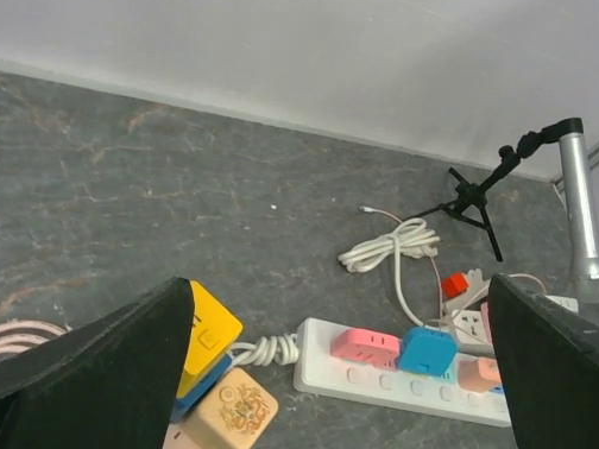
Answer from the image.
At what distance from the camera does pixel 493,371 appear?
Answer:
About 59.8 centimetres.
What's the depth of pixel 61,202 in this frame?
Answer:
About 58.5 centimetres.
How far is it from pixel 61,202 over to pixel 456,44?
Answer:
About 56.1 centimetres.
